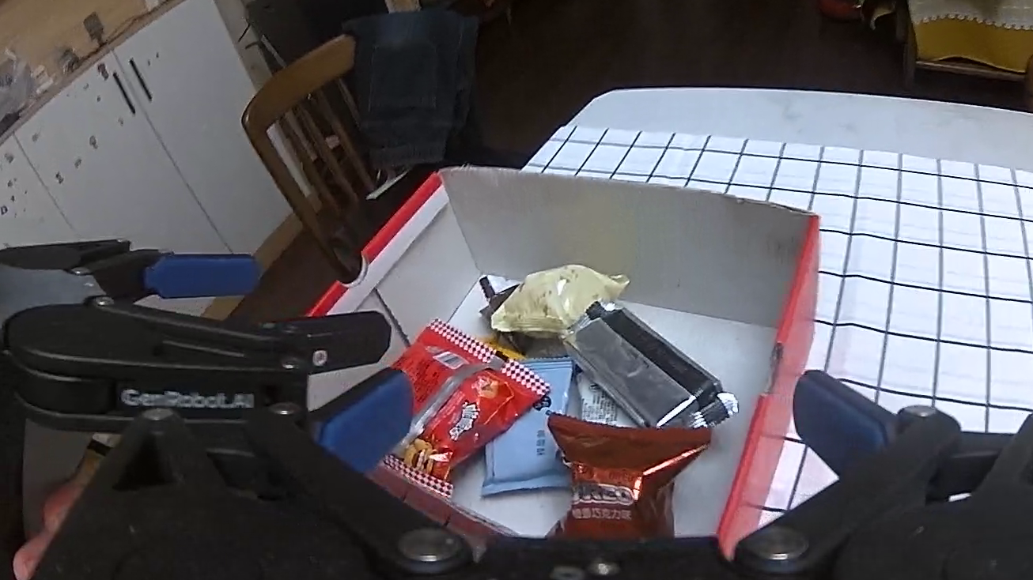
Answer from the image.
Horizontally in the image, the red-and-white cardboard box at pixel [618, 222] is, relative to the checked cloth at pixel [1014, 293], to the left.
The light blue packet at pixel [531, 447] sits, compared with the checked cloth at pixel [1014, 293], to the left in the photo.
For the silver packet at pixel [642, 372] to end up where the cream packet at pixel [559, 301] is, the camera-frame move is 4.9 cm left, 3.6 cm up and 4.4 cm forward.
The checked cloth at pixel [1014, 293] is placed, relative to the brown Oreo packet at pixel [630, 483], to the right in this shot.
the depth move for the red-and-white cardboard box at pixel [618, 222] to reach the brown Oreo packet at pixel [630, 483], relative to the camera, is closer
